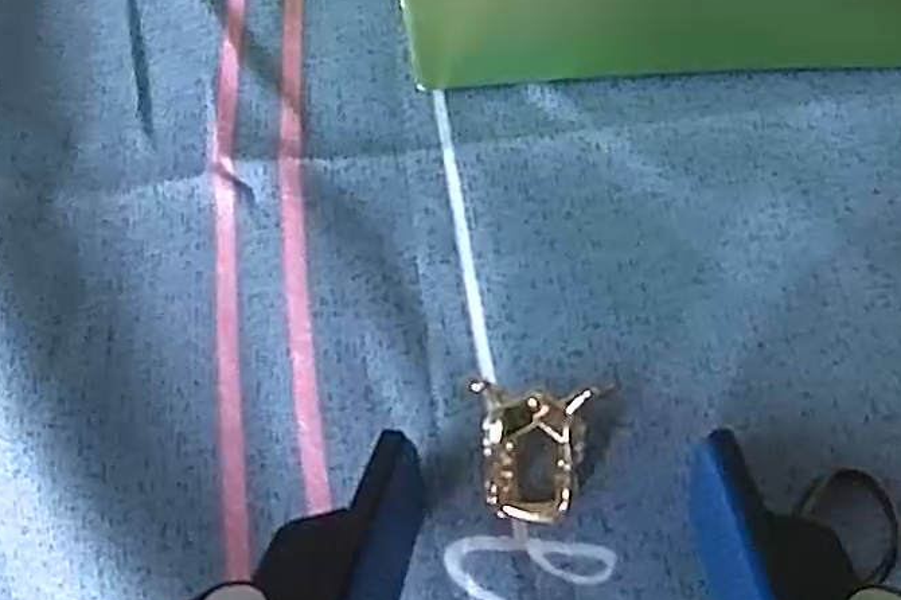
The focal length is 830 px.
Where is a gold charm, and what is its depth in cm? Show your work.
Location: (533, 431)
Endpoints: (525, 522), (536, 389)
Apparent size = √((536 - 525)² + (522 - 389)²) = 133 px
Physical size ≈ 2.2 cm
Distance = focal length · physical size / apparent size = 830 · 2.2 / 133 = 13.7 cm
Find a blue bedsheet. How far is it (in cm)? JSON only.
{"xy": [31, 236], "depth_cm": 14.8}
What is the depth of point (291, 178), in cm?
15.5
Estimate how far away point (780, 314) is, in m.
0.143
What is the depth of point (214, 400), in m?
0.134
